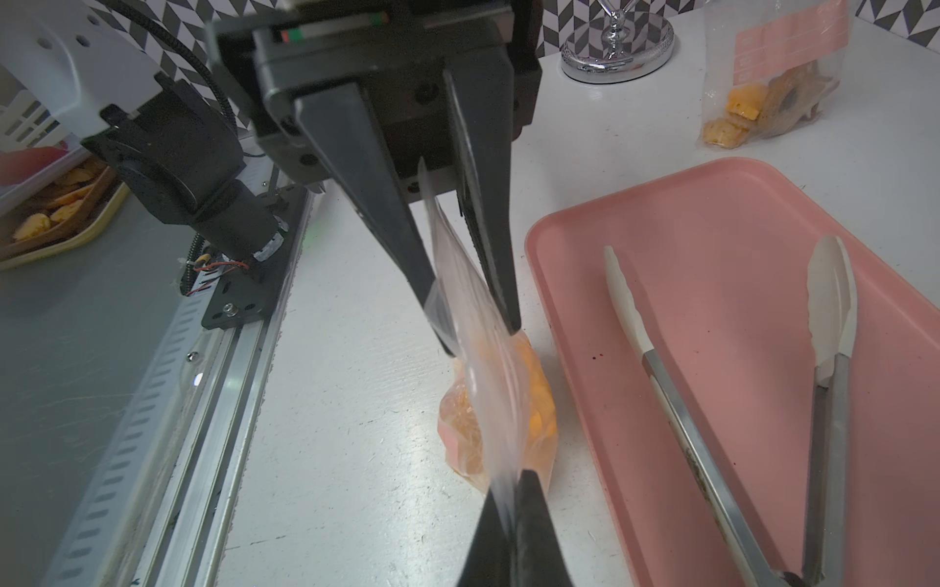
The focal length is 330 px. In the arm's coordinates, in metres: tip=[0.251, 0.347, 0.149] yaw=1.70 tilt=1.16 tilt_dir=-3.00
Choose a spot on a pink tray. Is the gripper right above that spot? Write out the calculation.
Pink tray: at (713, 228)
Going straight down, the gripper lands at: (504, 493)
Offset right in the picture ≈ 0.202 m
Offset up in the picture ≈ 0.229 m
Picture right, in the arm's axes = (cos(yaw), sin(yaw)) = (cos(1.70), sin(1.70)) = (-0.129, 0.992)
Picture up, in the arm's axes = (-sin(yaw), cos(yaw)) = (-0.992, -0.129)
Move = offset right × picture right + offset up × picture up = 0.202 × (-0.129, 0.992) + 0.229 × (-0.992, -0.129) = (-0.253, 0.171) m
Goal = tip + move = (0.251, 0.347) + (-0.253, 0.171) = (-0.002, 0.518) m
Distance to move = √((-0.253)² + 0.171²) = 0.305 m
Lined up (within 0.02 m)? 0.305 ≥ 0.02, so no
